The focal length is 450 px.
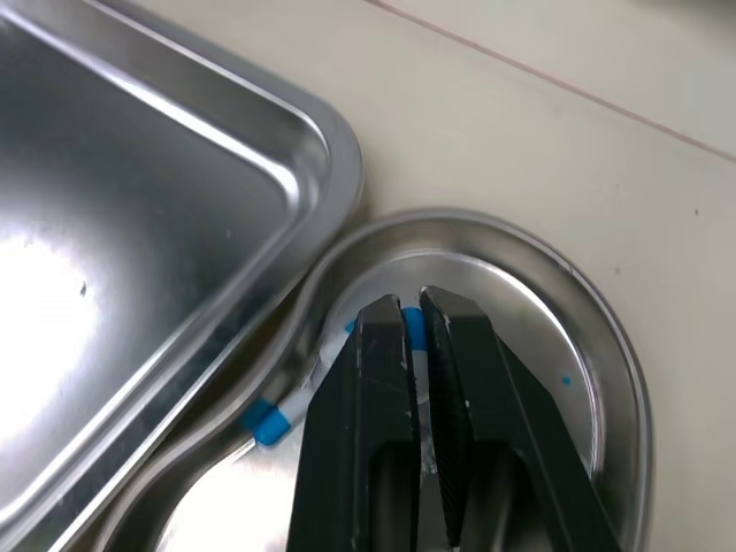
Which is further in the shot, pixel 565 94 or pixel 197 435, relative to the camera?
pixel 565 94

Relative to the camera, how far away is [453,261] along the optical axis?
15.7 cm

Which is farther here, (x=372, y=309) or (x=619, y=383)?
(x=619, y=383)

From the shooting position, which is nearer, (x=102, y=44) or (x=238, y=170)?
(x=238, y=170)

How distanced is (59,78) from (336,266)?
18.0 cm

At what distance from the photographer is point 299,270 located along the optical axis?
14.3cm

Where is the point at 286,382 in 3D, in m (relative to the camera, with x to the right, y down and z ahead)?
(-0.025, 0.033, 0.137)

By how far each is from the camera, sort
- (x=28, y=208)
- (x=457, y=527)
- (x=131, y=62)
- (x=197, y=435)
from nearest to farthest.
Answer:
(x=457, y=527) → (x=197, y=435) → (x=28, y=208) → (x=131, y=62)

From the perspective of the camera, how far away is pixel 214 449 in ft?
0.41

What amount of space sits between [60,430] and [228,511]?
0.201 feet

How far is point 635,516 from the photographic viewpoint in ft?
0.37

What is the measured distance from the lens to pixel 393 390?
0.07 meters

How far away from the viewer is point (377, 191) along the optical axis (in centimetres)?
18.1

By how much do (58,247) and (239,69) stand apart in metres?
0.10

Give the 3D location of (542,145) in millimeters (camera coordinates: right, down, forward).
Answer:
(76, -58, 195)

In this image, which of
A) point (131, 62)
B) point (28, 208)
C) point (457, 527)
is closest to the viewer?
point (457, 527)

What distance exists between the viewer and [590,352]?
139 mm

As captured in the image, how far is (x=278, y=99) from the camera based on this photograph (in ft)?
0.59

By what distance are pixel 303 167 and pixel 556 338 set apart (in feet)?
0.37

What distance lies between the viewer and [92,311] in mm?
157

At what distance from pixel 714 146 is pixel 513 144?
0.09 meters

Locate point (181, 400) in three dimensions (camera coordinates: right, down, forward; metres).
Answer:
(-0.051, 0.034, 0.120)

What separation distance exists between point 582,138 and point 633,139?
0.077ft
